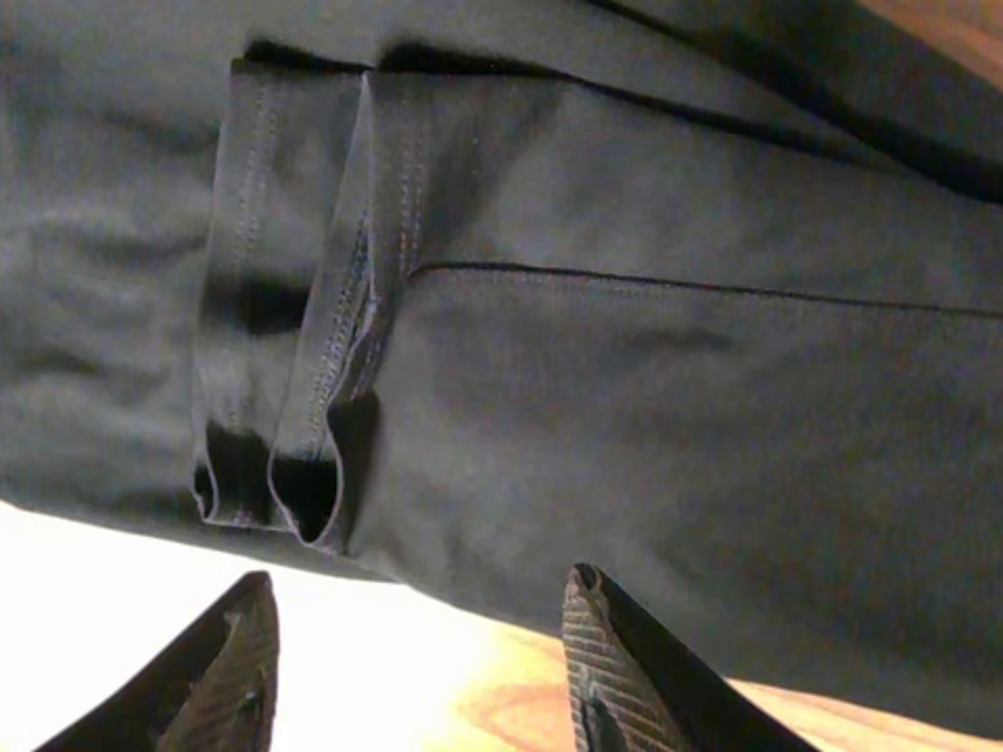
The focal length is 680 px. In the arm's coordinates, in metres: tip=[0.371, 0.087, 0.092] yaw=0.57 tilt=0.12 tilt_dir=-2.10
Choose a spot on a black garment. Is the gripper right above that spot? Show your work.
Black garment: pixel (604, 303)
Spot straight below the gripper: (459, 323)
Gap right in the image ≈ 0.039 m
Gap up in the image ≈ 0.008 m
Image right, in the arm's axes = (cos(yaw), sin(yaw)) = (cos(0.57), sin(0.57)) = (0.842, 0.540)
Image up, in the arm's axes = (-sin(yaw), cos(yaw)) = (-0.540, 0.842)
Move = gap right * image right + gap up * image up = 0.039 * (0.842, 0.540) + 0.008 * (-0.540, 0.842) = (0.029, 0.028) m
New position = tip + move = (0.371, 0.087) + (0.029, 0.028) = (0.400, 0.115) m
Length of the move = sqrt(0.029^2 + 0.028^2) = 0.040 m
Lined up (within 0.02 m)? 0.040 >= 0.02, so no
